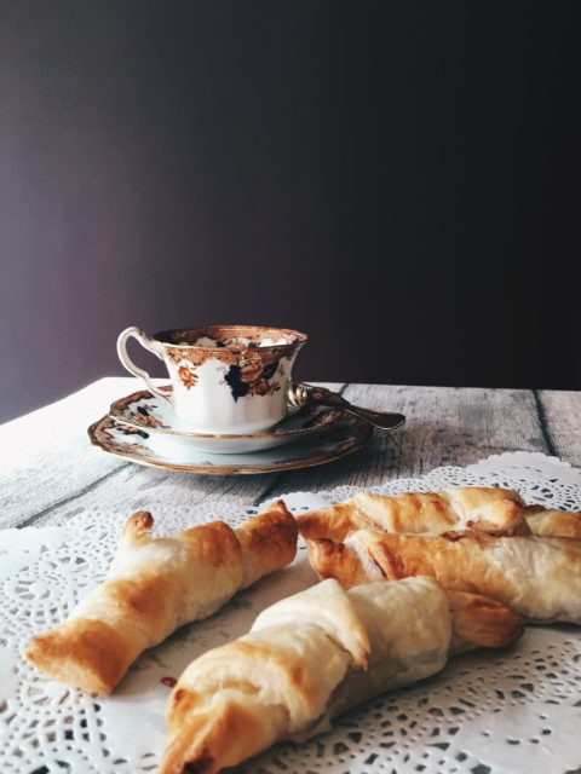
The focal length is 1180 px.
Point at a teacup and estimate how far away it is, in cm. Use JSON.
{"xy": [222, 374], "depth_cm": 62.1}
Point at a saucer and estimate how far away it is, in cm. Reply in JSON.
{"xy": [237, 463], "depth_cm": 59.8}
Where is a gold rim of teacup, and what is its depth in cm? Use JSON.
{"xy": [233, 333], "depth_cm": 69.4}
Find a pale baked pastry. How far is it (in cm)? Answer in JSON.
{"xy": [159, 593], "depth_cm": 43.3}
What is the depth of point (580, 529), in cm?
47.5
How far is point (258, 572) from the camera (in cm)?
46.4
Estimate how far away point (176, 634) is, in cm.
44.1
